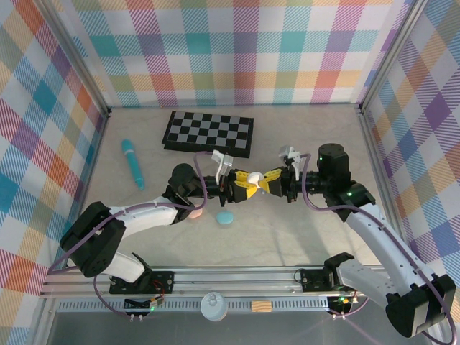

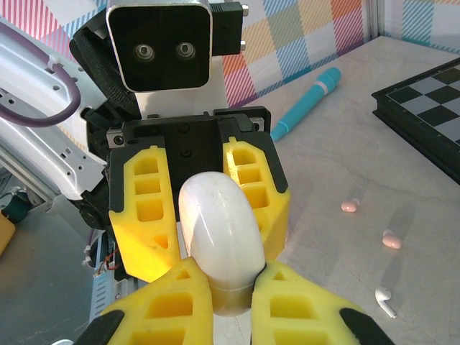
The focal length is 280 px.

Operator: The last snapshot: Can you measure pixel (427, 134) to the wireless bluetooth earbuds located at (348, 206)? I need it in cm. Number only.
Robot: 15.8
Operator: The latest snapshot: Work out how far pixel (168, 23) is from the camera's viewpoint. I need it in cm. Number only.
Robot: 11.2
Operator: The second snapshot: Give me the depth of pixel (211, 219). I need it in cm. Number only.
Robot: 8.1
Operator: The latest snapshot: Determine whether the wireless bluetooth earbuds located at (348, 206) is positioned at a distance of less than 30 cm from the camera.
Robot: no
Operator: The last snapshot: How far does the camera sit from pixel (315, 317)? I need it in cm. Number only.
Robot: 6.1
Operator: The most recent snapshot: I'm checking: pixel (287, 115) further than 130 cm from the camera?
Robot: no
